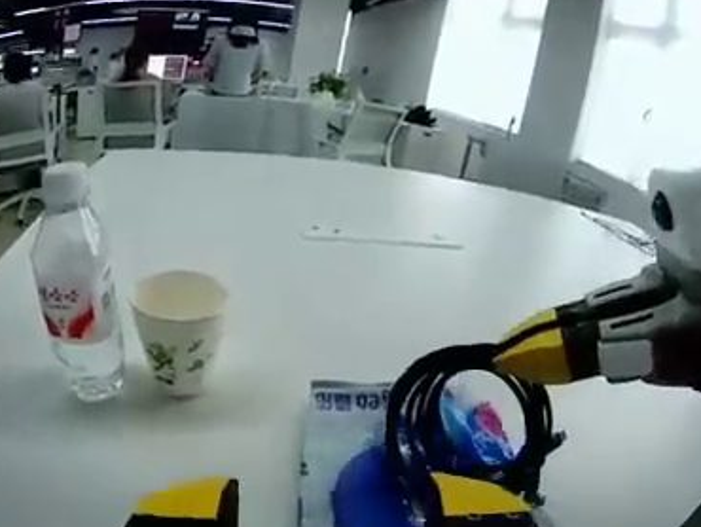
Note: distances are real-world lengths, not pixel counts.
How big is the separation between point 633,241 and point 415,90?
4.25 meters

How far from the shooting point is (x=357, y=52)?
252.86 inches

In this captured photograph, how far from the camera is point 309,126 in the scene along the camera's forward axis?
4.161 feet

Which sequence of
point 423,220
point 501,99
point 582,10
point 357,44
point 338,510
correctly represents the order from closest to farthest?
point 338,510, point 423,220, point 582,10, point 501,99, point 357,44

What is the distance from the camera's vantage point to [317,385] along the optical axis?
0.987 feet

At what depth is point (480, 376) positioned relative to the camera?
381 mm

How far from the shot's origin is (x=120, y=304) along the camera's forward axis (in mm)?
370

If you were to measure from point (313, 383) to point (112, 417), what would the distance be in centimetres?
16.0

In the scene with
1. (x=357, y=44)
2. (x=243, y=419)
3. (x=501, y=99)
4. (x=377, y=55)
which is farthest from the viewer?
(x=357, y=44)

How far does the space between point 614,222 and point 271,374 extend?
6.048 ft

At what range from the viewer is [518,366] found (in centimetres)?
20.7

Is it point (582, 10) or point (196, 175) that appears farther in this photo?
point (582, 10)

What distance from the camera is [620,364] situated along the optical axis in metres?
0.17

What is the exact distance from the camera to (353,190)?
91.6cm

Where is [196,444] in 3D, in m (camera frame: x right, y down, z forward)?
(-0.108, 0.125, 0.245)

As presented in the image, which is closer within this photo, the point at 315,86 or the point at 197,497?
the point at 197,497

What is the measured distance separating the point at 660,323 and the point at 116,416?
1.164 ft

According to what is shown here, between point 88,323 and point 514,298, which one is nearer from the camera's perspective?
point 88,323

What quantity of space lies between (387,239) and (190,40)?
334.1cm

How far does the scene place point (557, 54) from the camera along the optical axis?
2745 mm

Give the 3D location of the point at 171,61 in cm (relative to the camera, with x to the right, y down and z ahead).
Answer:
(-153.9, -183.0, 297.7)

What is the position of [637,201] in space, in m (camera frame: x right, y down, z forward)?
(2.043, -0.496, 2.307)

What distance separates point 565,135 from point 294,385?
329.0 centimetres
